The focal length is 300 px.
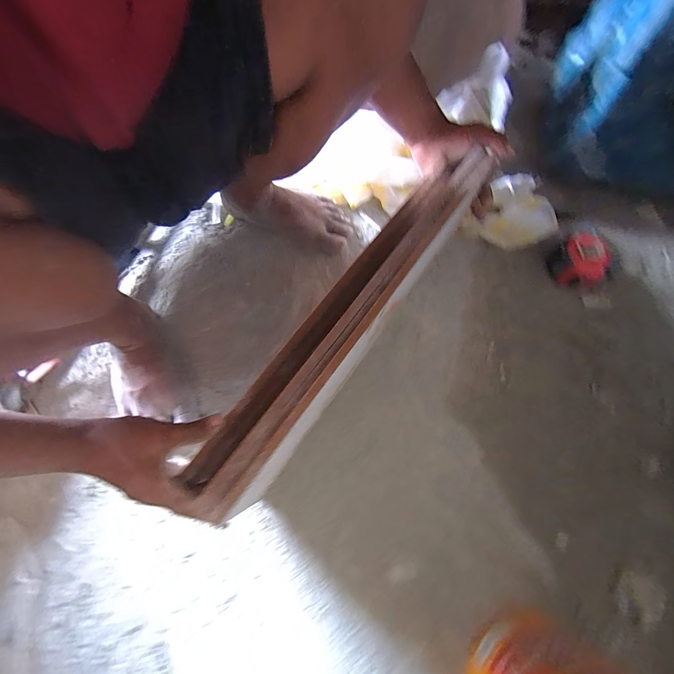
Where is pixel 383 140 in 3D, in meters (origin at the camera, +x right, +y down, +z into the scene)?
(0.076, -0.320, 0.494)

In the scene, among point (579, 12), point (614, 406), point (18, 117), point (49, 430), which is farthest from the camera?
point (579, 12)

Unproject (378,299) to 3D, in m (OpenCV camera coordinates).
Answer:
(0.043, -0.039, 0.313)

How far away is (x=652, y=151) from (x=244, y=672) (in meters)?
0.818

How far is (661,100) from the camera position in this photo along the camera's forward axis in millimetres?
383

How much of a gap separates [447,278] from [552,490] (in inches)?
12.29

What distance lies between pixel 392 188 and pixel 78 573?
68.2 cm

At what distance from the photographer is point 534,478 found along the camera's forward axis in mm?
372

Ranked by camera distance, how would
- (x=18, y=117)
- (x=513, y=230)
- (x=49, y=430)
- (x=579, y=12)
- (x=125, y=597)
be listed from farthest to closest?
(x=579, y=12)
(x=513, y=230)
(x=125, y=597)
(x=49, y=430)
(x=18, y=117)

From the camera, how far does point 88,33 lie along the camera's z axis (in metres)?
0.152

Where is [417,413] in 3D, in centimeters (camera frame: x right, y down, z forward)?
(10.9, 10.3, 41.2)

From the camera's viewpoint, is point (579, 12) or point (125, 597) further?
point (579, 12)

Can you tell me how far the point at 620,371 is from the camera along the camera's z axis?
429 millimetres

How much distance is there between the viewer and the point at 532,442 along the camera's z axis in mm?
387

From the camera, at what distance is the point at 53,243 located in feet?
0.547

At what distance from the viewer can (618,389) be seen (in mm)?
411

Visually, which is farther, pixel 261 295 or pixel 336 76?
pixel 261 295

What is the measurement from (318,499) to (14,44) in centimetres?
43.2

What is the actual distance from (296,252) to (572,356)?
0.446 m

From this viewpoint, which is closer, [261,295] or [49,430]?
[49,430]

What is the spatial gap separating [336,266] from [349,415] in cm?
23.8

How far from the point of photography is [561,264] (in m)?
0.464

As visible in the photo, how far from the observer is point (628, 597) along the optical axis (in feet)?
1.080
